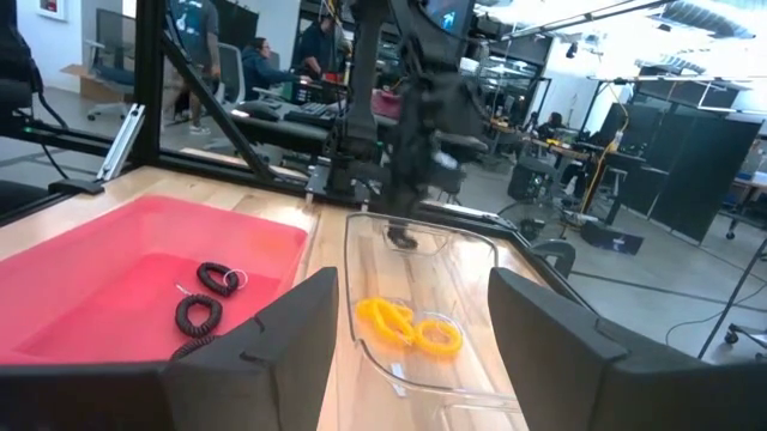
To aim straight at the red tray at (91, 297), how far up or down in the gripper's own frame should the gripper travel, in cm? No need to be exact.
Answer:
13 cm down
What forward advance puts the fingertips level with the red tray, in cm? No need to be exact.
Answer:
20 cm
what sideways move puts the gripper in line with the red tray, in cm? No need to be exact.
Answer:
27 cm to the left
